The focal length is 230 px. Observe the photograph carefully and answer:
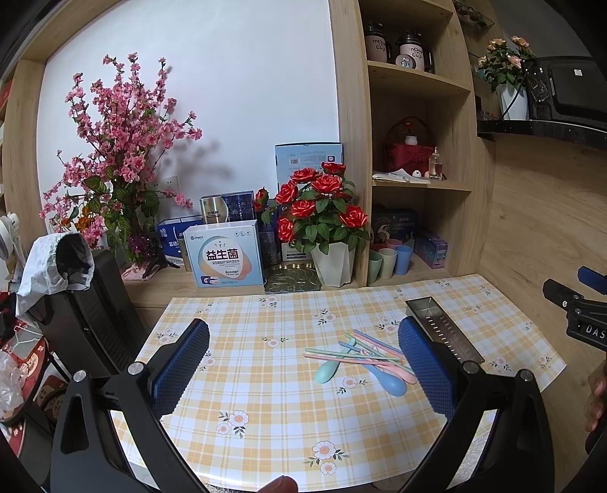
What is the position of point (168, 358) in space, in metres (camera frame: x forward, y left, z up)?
(0.077, 0.054, -0.043)

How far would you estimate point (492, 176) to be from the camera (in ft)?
2.081

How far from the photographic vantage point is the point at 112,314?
0.606m

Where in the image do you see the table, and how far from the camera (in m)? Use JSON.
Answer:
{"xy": [266, 398], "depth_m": 0.403}

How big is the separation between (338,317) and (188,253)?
0.575 m

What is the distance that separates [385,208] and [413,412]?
82.0 cm

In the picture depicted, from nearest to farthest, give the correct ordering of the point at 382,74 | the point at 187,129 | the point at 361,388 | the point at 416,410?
1. the point at 416,410
2. the point at 361,388
3. the point at 382,74
4. the point at 187,129

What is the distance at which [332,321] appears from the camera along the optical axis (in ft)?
2.052

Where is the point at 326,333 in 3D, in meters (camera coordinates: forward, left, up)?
(0.584, -0.064, -0.211)

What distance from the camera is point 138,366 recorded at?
6.6 centimetres

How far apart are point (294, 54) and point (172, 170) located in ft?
2.571

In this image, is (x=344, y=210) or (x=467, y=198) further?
(x=467, y=198)

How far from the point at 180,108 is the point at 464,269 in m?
1.428

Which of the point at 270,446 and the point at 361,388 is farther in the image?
the point at 361,388

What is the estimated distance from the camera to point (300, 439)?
316mm

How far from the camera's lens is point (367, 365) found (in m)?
0.469

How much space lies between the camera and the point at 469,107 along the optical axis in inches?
21.74

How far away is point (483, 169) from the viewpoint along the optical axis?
24.65 inches
